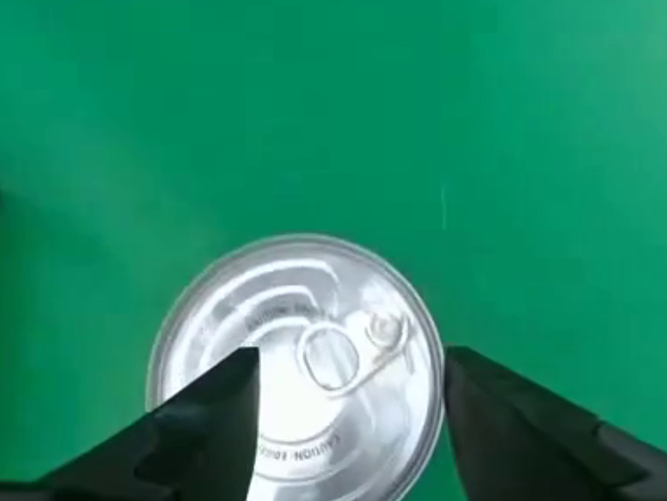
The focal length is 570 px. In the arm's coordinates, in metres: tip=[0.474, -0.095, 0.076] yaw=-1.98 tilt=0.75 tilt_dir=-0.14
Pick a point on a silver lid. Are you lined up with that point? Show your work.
Silver lid: at (300, 386)
Going straight down, the gripper lands at: (384, 398)
Gap right in the picture: about -0.022 m
Gap up in the picture: about 0.003 m
Picture right, in the arm's axes = (cos(yaw), sin(yaw)) = (cos(-1.98), sin(-1.98)) = (-0.398, -0.917)
Picture up, in the arm's axes = (-sin(yaw), cos(yaw)) = (0.917, -0.398)
Move = gap right * picture right + gap up * picture up = -0.022 * (-0.398, -0.917) + 0.003 * (0.917, -0.398) = (0.012, 0.019) m
Target = tip + move = (0.474, -0.095) + (0.012, 0.019) = (0.486, -0.076) m
Length of the move = sqrt(0.012^2 + 0.019^2) = 0.022 m
Lined up (within 0.02 m)? 0.022 >= 0.02, so no
